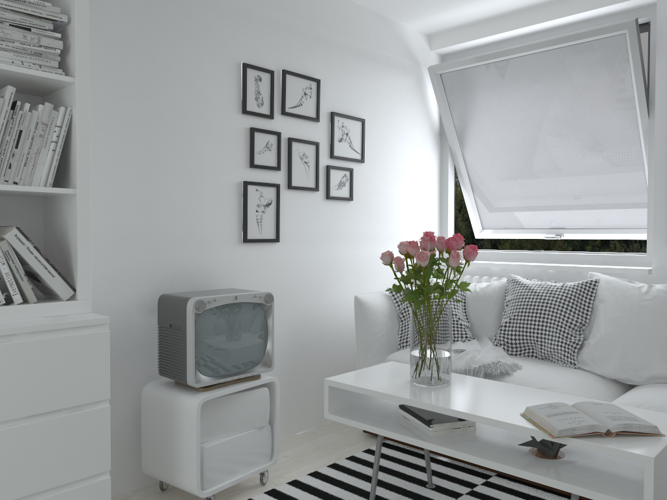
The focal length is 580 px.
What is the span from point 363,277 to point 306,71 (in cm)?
126

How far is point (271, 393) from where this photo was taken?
8.41ft

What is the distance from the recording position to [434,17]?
3.68m

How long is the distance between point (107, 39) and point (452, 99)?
236 cm

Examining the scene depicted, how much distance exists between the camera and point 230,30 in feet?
9.18

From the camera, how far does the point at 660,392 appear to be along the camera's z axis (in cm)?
238

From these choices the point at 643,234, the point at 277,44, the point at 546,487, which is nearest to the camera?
the point at 546,487

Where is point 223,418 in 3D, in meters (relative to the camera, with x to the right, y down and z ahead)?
(-0.45, 0.69, 2.35)

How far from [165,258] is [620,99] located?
2.65m

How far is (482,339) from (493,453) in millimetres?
1372

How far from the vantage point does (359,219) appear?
3526 mm

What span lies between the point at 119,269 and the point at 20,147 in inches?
26.8

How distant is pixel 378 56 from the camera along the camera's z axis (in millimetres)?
3628

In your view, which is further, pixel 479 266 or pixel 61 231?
pixel 479 266

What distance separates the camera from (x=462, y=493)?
2.44 m

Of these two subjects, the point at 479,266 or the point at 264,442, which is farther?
the point at 479,266

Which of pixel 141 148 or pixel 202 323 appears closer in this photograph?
pixel 202 323

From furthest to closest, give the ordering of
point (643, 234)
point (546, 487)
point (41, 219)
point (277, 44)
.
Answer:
point (643, 234) → point (277, 44) → point (546, 487) → point (41, 219)

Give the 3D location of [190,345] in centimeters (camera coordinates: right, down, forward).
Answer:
(-55, 37, 223)

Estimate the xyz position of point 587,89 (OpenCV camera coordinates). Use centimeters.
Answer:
(149, -94, 338)

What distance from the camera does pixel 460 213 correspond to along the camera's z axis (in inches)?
349

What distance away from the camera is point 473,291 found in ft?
11.0

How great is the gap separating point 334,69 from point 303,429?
2.05m
